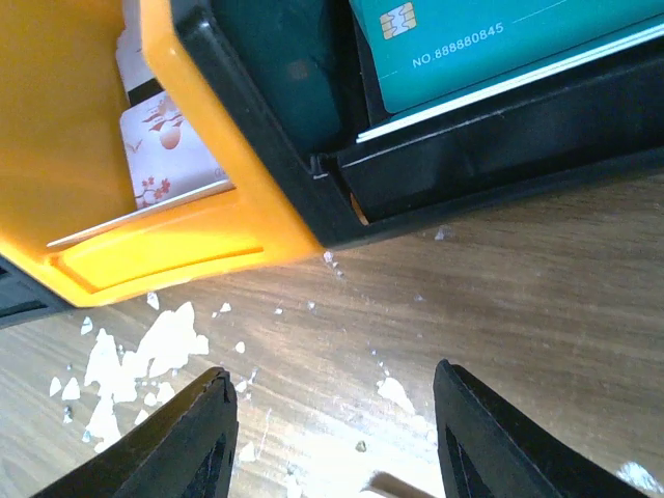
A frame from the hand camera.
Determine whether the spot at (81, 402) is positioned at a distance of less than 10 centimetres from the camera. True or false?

false

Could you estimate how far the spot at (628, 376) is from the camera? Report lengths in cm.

around 10.5 centimetres

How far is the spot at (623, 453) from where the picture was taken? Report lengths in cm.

around 10.4 centimetres

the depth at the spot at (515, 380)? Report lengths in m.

around 0.118 metres

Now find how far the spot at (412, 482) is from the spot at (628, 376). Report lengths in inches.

around 2.8 inches

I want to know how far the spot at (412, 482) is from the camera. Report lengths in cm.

around 13.0 centimetres

